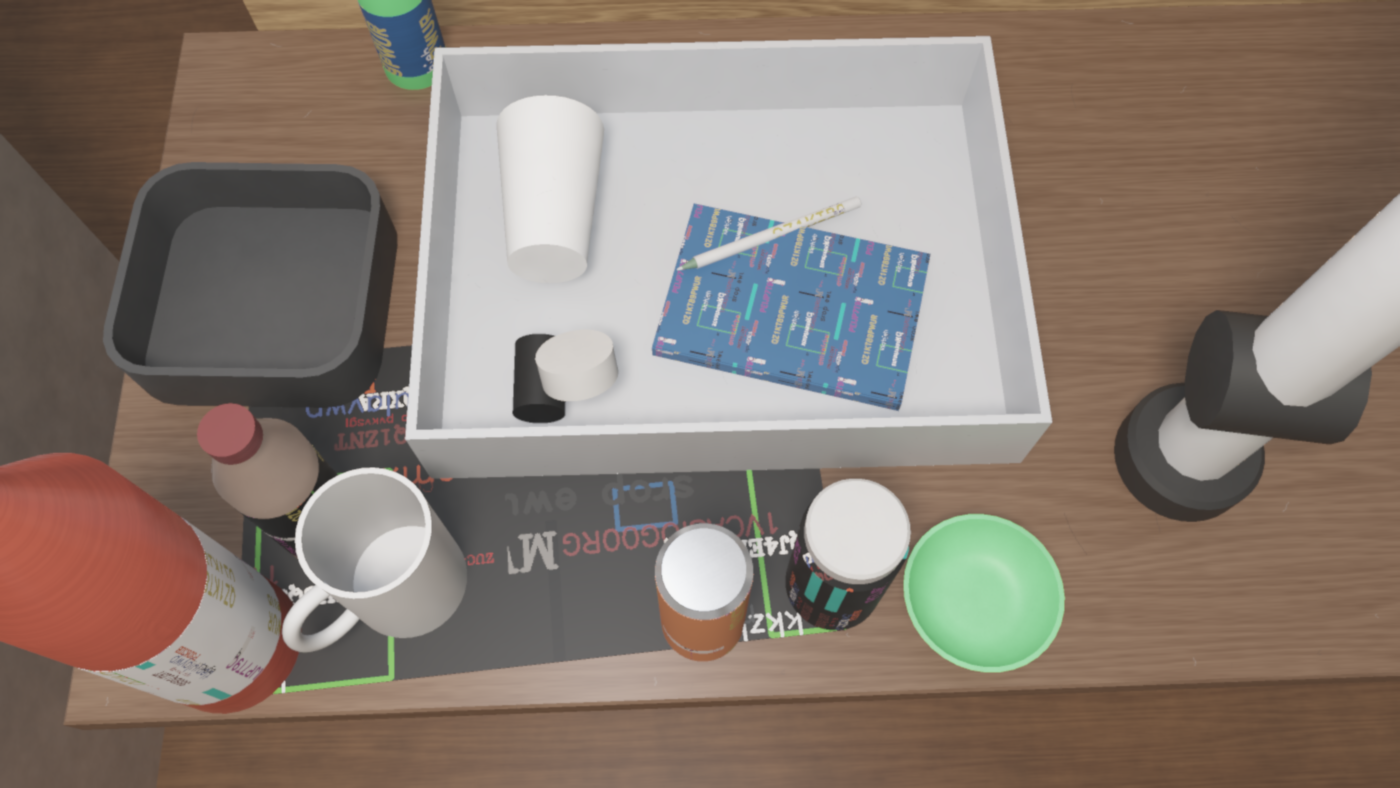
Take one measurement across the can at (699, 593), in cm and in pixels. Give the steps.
Actual size: about 4.9 cm
Endpoints: (657, 593), (749, 593)
Size in the image = 749 - 657 = 92 px
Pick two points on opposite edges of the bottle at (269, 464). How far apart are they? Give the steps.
Actual size: about 5.4 cm
Endpoints: (235, 507), (297, 430)
Size in the image = sqrt((297 - 235)^2 + (507 - 430)^2) = 99 px
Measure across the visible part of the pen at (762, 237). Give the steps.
Actual size: about 14.7 cm
Endpoints: (677, 269), (860, 201)
Size in the image = sqrt((860 - 677)^2 + (269 - 201)^2) = 195 px
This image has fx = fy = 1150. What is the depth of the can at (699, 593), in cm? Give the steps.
Distance = focal length * actual size / size in the image = 1150 * 4.9 / 92 = 61.2 cm
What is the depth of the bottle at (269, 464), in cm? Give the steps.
Distance = focal length * actual size / size in the image = 1150 * 5.4 / 99 = 62.7 cm
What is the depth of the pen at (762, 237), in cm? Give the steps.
Distance = focal length * actual size / size in the image = 1150 * 14.7 / 195 = 86.7 cm
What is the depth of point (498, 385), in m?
0.80
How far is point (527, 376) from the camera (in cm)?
76.6
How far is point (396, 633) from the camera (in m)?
0.72
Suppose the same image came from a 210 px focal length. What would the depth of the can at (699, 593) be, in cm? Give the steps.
Distance = focal length * actual size / size in the image = 210 * 4.9 / 92 = 11.2 cm
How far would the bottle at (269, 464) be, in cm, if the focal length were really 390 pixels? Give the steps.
Distance = focal length * actual size / size in the image = 390 * 5.4 / 99 = 21.3 cm
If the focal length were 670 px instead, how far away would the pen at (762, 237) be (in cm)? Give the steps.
Distance = focal length * actual size / size in the image = 670 * 14.7 / 195 = 50.5 cm
